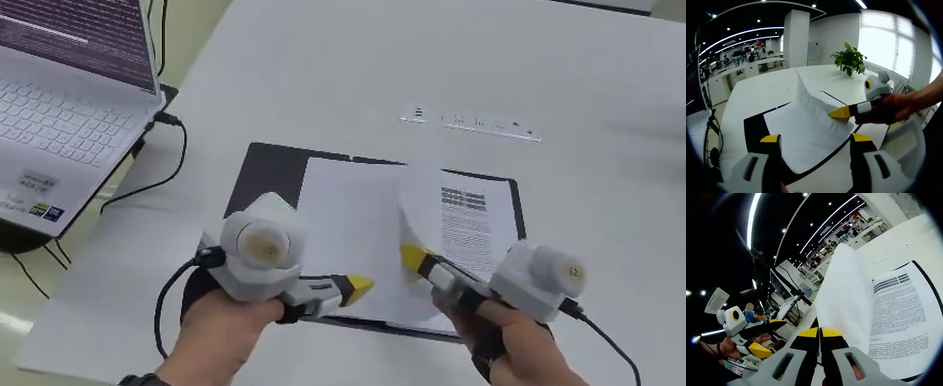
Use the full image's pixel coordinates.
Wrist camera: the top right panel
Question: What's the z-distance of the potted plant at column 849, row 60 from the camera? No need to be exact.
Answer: about 0.80 meters

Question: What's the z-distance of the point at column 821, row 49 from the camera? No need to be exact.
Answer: about 2.98 meters

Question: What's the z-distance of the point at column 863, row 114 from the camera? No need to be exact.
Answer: about 0.17 meters

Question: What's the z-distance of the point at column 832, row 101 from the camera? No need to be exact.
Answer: about 0.44 meters

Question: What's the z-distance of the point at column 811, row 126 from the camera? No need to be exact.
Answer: about 0.30 meters

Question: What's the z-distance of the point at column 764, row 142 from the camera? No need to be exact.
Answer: about 0.07 meters

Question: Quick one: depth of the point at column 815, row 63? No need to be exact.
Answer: about 3.45 meters

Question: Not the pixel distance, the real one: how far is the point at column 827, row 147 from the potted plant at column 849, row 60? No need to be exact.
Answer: about 0.85 meters

